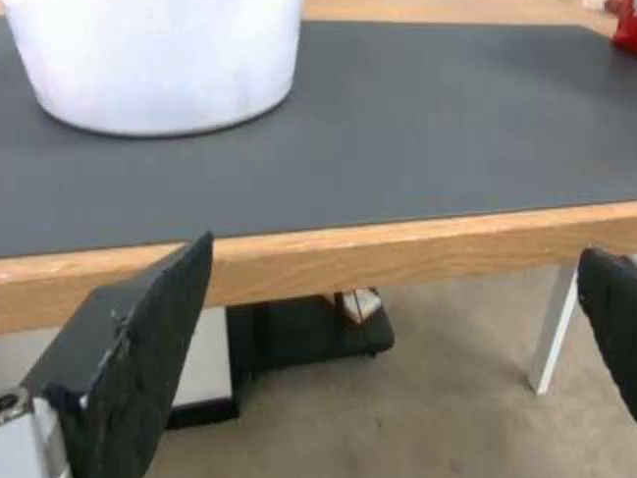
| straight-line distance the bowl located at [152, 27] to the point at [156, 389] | 8.8 in |
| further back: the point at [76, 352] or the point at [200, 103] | The point at [200, 103] |
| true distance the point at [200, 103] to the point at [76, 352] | 9.6 in |
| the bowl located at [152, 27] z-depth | 11.2 in |
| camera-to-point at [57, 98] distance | 12.5 in |
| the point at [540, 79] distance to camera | 17.8 in |
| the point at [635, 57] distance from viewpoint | 21.0 in |
